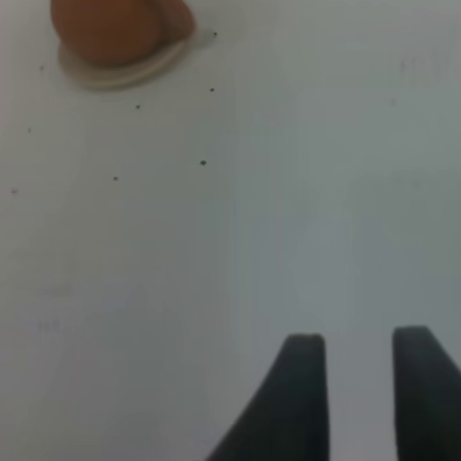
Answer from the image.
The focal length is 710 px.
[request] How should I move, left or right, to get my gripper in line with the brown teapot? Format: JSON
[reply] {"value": "left"}
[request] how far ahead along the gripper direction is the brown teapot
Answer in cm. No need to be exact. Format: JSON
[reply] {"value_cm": 42}
